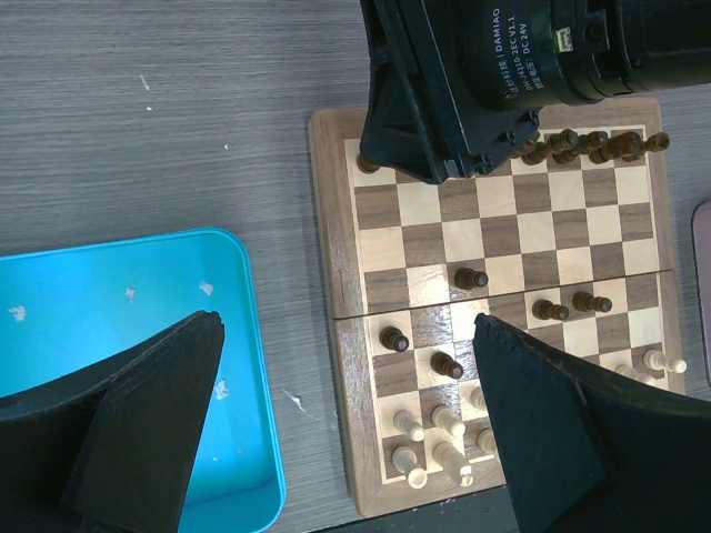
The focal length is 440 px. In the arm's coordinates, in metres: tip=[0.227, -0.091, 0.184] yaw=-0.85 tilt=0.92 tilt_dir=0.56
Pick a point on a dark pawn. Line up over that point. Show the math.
Dark pawn: pixel (393, 339)
Where the gripper would land: (299, 301)
Offset right in the picture ≈ 0.057 m
Offset up in the picture ≈ -0.023 m
Picture right, in the arm's axes = (cos(yaw), sin(yaw)) = (cos(-0.85), sin(-0.85)) = (0.660, -0.751)
Picture up, in the arm's axes = (-sin(yaw), cos(yaw)) = (0.751, 0.660)
Move = offset right * picture right + offset up * picture up = 0.057 * (0.660, -0.751) + (-0.023) * (0.751, 0.660) = (0.020, -0.058) m
New position = tip + move = (0.227, -0.091) + (0.020, -0.058) = (0.247, -0.149) m
Length of the move = sqrt(0.020^2 + (-0.058)^2) = 0.061 m
Already lined up (within 0.02 m)? 0.061 >= 0.02, so no
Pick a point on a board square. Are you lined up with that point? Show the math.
Board square: pixel (423, 239)
Where the gripper would land: (299, 301)
Offset right in the picture ≈ 0.085 m
Offset up in the picture ≈ 0.044 m
Picture right, in the arm's axes = (cos(yaw), sin(yaw)) = (cos(-0.85), sin(-0.85)) = (0.660, -0.751)
Picture up, in the arm's axes = (-sin(yaw), cos(yaw)) = (0.751, 0.660)
Move = offset right * picture right + offset up * picture up = 0.085 * (0.660, -0.751) + 0.044 * (0.751, 0.660) = (0.089, -0.035) m
New position = tip + move = (0.227, -0.091) + (0.089, -0.035) = (0.316, -0.126) m
Length of the move = sqrt(0.089^2 + (-0.035)^2) = 0.096 m
Lined up (within 0.02 m)? 0.096 >= 0.02, so no
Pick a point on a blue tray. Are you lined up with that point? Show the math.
Blue tray: pixel (100, 299)
Where the gripper would land: (299, 301)
Offset right in the picture ≈ -0.131 m
Offset up in the picture ≈ 0.002 m
Picture right, in the arm's axes = (cos(yaw), sin(yaw)) = (cos(-0.85), sin(-0.85)) = (0.660, -0.751)
Picture up, in the arm's axes = (-sin(yaw), cos(yaw)) = (0.751, 0.660)
Move = offset right * picture right + offset up * picture up = -0.131 * (0.660, -0.751) + 0.002 * (0.751, 0.660) = (-0.085, 0.100) m
New position = tip + move = (0.227, -0.091) + (-0.085, 0.100) = (0.142, 0.009) m
Length of the move = sqrt((-0.085)^2 + 0.100^2) = 0.131 m
Lined up (within 0.02 m)? 0.131 >= 0.02, so no
